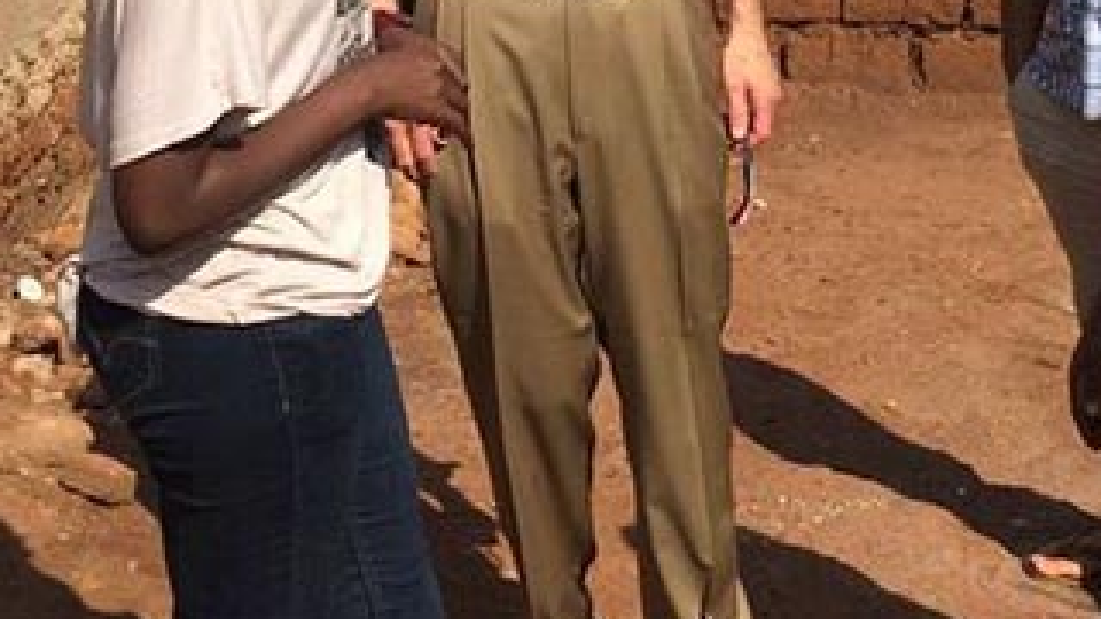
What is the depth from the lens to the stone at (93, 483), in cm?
465.8
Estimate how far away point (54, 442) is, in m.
4.770
